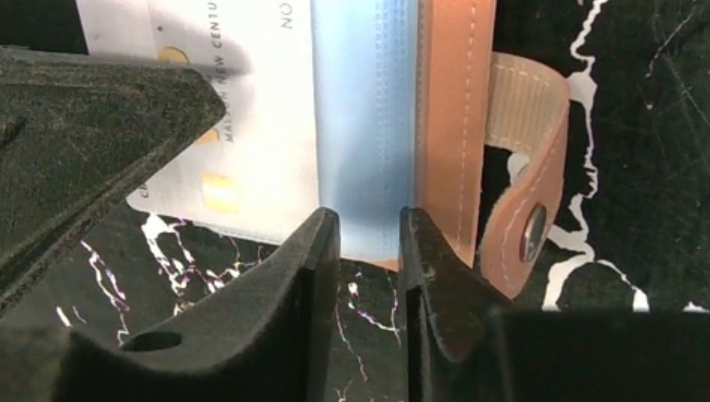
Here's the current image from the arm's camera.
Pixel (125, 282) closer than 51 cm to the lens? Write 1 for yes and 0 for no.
1

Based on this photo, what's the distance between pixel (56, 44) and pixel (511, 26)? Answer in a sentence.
A straight line from pixel (56, 44) to pixel (511, 26) would be 10.2 cm long.

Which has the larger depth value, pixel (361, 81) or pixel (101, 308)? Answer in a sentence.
Measured from the camera, the farther of pixel (361, 81) and pixel (101, 308) is pixel (101, 308).

